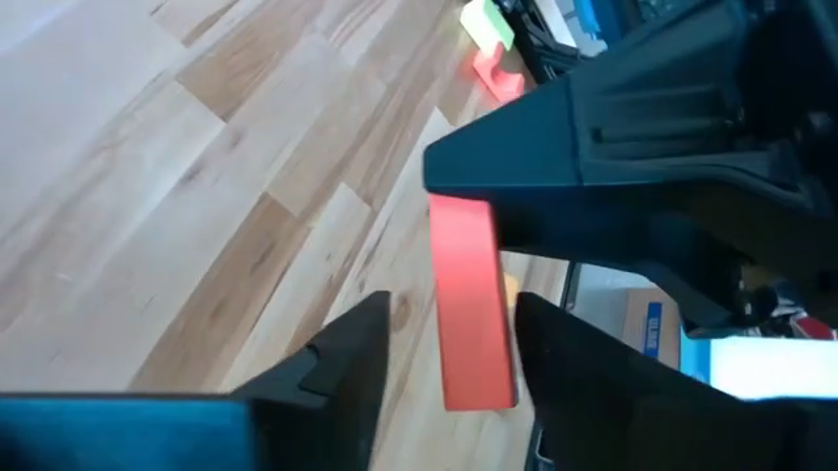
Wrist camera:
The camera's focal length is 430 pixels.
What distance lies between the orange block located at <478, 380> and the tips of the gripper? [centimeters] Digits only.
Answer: 2.3
